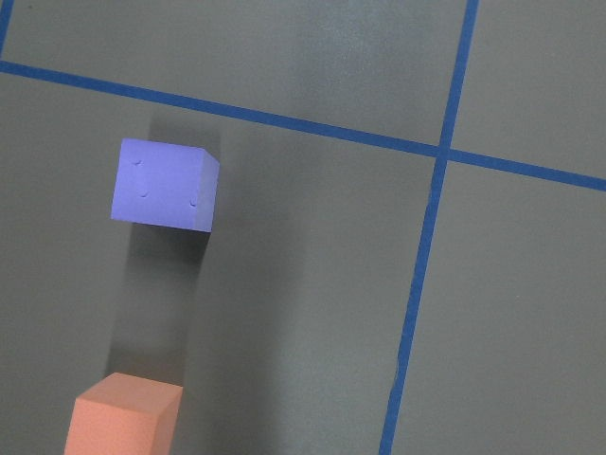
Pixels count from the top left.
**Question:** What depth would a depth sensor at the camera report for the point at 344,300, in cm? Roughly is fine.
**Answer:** approx. 38 centimetres

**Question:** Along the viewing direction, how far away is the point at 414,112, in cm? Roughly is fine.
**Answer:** approx. 38 centimetres

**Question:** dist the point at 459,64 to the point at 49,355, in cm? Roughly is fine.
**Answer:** approx. 44 centimetres

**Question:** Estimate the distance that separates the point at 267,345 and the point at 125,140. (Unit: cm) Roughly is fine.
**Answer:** approx. 20 centimetres

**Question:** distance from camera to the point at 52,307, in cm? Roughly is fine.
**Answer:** approx. 38 centimetres

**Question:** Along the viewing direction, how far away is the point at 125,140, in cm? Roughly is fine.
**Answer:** approx. 32 centimetres

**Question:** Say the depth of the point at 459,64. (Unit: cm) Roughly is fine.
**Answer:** approx. 39 centimetres

